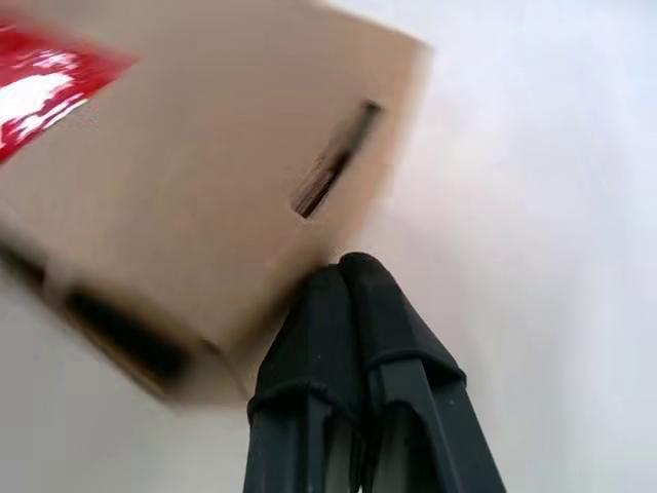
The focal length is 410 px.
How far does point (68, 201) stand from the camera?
0.240 ft

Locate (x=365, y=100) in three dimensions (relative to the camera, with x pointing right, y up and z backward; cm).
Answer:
(1.1, 3.5, -9.9)

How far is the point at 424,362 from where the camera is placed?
61 mm

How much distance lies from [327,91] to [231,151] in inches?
1.16

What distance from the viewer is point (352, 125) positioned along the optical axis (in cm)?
9.4

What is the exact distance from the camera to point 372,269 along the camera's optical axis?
7.6 centimetres

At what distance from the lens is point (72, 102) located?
0.09m

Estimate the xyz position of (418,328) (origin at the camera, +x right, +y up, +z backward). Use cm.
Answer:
(1.5, -1.3, -6.5)

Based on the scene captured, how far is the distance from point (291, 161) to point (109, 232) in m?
0.04

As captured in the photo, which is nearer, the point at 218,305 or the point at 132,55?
the point at 218,305

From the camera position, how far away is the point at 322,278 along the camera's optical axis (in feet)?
0.24

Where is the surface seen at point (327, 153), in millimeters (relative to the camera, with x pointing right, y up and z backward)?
(1, 20, -87)

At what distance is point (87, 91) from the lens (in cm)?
8.9

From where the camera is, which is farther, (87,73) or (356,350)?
(87,73)

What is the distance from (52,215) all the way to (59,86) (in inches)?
1.43

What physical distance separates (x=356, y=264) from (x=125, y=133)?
0.05m

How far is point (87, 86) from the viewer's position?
9.0 centimetres

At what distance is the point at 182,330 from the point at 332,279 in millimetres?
27

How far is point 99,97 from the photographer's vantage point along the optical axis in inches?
3.49

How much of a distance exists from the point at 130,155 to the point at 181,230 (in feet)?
0.07
